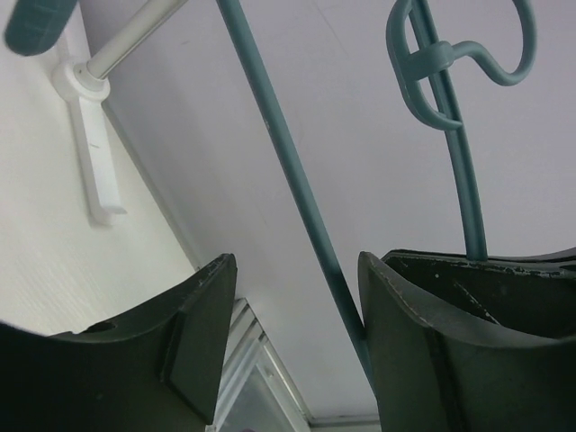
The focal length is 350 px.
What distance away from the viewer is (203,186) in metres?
0.539

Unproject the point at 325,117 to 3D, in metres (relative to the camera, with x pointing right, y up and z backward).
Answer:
(0.041, 0.125, -0.444)

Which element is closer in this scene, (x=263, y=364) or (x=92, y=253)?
(x=92, y=253)

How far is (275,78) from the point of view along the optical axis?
444 millimetres

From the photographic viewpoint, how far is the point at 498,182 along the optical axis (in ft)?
1.340

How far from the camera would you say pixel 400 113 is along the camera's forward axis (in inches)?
16.29

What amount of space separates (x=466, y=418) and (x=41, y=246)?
0.401 m

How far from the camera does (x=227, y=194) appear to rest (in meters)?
0.532

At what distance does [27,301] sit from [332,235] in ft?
1.169

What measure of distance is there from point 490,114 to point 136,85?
46.9 cm

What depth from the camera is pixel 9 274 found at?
1.034 feet

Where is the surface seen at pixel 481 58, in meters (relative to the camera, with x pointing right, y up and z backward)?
(0.091, 0.076, -0.167)

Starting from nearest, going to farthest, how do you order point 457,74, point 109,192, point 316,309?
point 457,74, point 109,192, point 316,309

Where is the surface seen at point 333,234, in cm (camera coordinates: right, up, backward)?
(5.8, -2.5, -50.2)

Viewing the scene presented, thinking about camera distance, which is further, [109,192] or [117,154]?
[117,154]

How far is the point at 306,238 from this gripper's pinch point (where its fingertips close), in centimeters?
37.0

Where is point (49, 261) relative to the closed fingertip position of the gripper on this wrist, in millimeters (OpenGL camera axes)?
(-244, -26, -199)

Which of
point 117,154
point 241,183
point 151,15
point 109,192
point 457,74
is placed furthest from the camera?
point 241,183

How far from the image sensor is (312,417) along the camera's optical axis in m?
0.661

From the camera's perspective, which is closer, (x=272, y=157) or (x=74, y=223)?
(x=74, y=223)

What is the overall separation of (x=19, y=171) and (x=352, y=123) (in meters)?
0.366

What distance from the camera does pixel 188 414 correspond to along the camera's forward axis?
87mm

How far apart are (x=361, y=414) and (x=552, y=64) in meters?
0.593

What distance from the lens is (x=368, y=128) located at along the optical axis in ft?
1.417

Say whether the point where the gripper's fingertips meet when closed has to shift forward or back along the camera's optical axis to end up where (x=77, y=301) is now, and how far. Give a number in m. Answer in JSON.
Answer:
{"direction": "forward", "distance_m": 0.212}

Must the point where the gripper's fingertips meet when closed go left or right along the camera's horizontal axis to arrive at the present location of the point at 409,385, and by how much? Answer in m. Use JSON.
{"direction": "right", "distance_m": 0.025}

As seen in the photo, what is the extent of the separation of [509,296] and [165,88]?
49.1 centimetres
